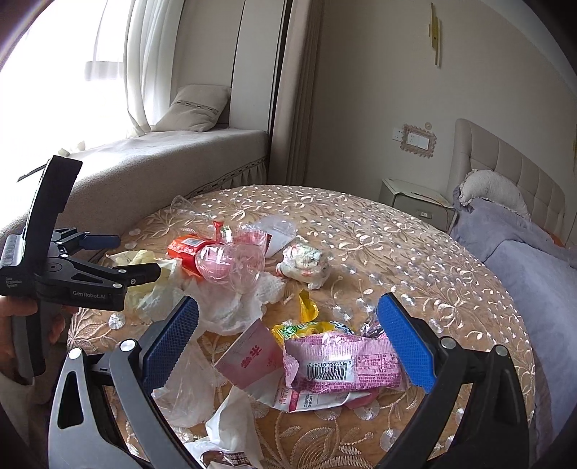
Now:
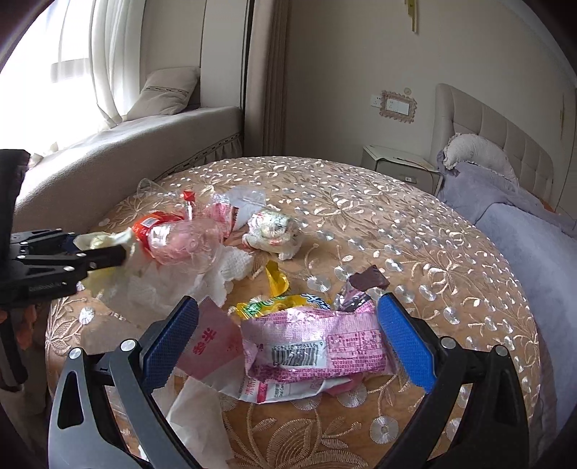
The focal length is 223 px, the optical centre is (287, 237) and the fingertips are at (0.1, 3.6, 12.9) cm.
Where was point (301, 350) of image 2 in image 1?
[332, 367]
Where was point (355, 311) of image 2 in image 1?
[378, 337]
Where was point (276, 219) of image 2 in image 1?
[310, 253]
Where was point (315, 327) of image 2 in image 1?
[345, 349]
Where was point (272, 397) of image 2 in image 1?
[302, 406]
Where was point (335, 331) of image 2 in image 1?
[362, 352]
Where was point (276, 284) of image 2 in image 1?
[307, 311]
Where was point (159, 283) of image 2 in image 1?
[200, 299]
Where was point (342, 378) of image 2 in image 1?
[364, 391]
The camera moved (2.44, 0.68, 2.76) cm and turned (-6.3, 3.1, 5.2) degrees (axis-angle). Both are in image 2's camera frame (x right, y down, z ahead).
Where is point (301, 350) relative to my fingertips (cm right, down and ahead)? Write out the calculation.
Match in image 1: (332, 367)
Lens distortion: too large to triangulate
Estimated depth ≈ 12.3 cm
Right of the camera ≈ 0.8 cm
Down from the camera ≈ 6.9 cm
Offset = (right, down, depth) − fingertips = (0.8, 6.9, 12.3) − (0.1, 3.6, 12.9) = (0.7, 3.3, -0.6) cm
Between the fingers? no
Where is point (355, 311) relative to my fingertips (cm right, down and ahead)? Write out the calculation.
Match in image 1: (378, 337)
Lens distortion: too large to triangulate
Estimated depth ≈ 13.5 cm
Right of the camera ≈ 4.4 cm
Down from the camera ≈ 4.9 cm
Offset = (right, down, depth) − fingertips = (4.4, 4.9, 13.5) − (0.1, 3.6, 12.9) = (4.3, 1.3, 0.6) cm
Between the fingers? maybe
